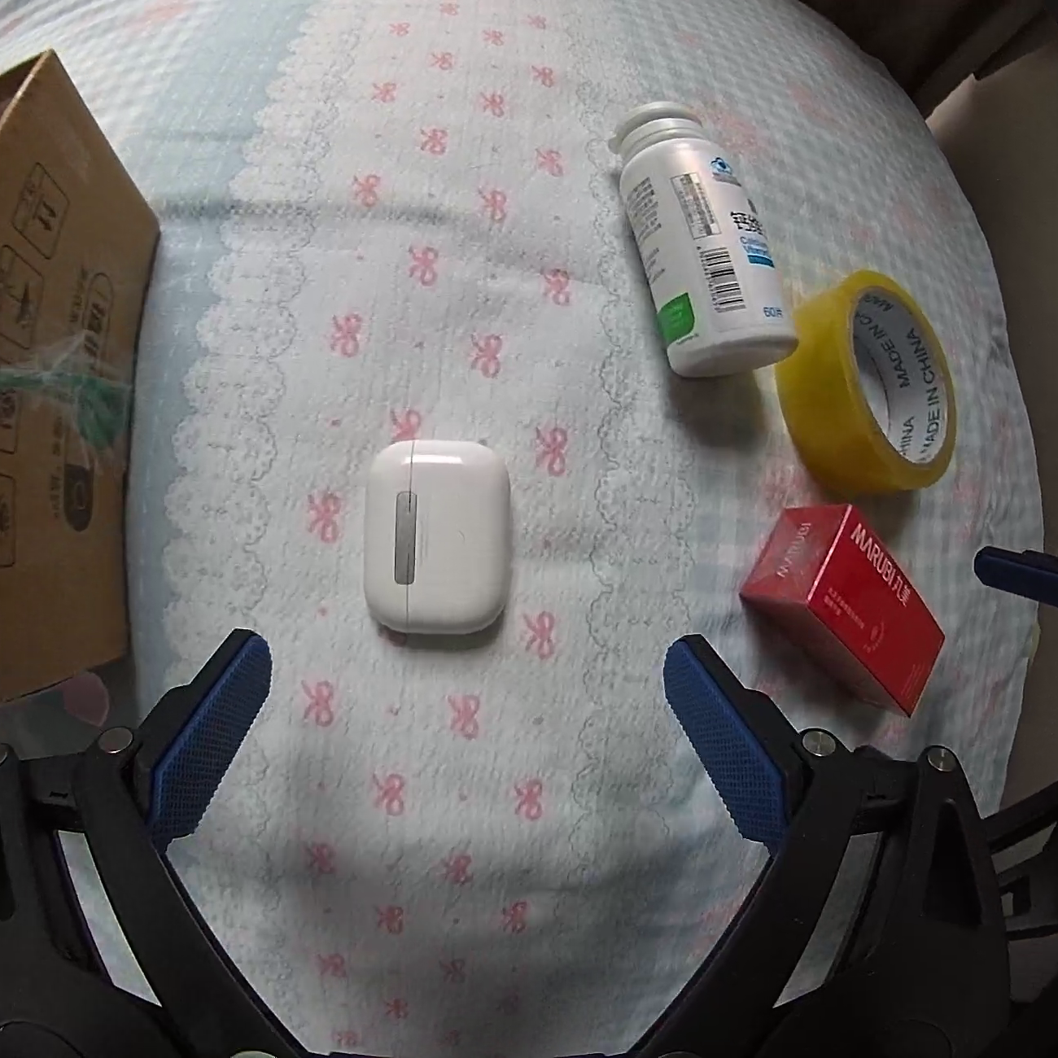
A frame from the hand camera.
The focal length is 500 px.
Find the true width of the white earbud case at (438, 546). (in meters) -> I'd estimate 0.043m.
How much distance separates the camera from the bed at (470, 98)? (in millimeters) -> Approximately 165mm.
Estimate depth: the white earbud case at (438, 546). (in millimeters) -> Close to 141mm.
